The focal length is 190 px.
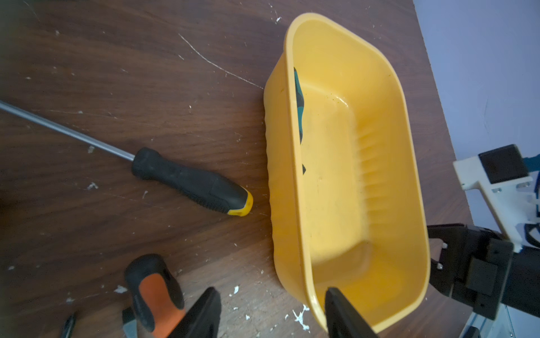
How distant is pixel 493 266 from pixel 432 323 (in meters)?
0.21

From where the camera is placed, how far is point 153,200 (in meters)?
0.14

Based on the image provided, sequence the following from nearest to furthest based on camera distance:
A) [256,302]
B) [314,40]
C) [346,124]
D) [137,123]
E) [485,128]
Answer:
[137,123] < [256,302] < [314,40] < [346,124] < [485,128]

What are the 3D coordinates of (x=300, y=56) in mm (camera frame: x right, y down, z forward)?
(32, -124, 200)

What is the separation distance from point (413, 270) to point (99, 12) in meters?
0.34

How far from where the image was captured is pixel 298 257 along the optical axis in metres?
0.12

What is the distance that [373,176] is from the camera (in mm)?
245

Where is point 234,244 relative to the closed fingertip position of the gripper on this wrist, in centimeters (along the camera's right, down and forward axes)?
(-3.2, 0.0, 6.9)

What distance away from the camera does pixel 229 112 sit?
18.1cm

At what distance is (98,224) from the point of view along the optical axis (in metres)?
0.12

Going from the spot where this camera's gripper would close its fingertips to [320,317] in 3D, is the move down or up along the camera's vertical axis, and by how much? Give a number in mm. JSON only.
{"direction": "down", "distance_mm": 28}

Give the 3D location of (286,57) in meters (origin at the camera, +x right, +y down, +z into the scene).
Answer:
(0.012, -0.086, 0.138)

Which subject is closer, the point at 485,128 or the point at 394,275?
the point at 394,275

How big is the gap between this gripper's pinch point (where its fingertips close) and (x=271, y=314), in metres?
0.10

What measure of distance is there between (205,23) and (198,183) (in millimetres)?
151

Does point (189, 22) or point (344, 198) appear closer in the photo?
point (189, 22)

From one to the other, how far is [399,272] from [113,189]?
0.877 ft

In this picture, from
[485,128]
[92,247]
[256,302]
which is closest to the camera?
[92,247]

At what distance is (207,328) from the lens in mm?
75

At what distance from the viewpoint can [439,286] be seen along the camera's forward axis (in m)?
0.19

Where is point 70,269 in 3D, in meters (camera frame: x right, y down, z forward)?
(-0.122, 0.049, 0.115)

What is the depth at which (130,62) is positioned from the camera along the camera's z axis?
0.15 m

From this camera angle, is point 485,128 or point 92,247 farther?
point 485,128

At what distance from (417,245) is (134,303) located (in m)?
0.25

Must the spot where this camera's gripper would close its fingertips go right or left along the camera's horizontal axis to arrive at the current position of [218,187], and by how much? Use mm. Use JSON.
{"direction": "left", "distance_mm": 39}

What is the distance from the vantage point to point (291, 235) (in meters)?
0.14

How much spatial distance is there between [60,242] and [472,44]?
2.420 feet
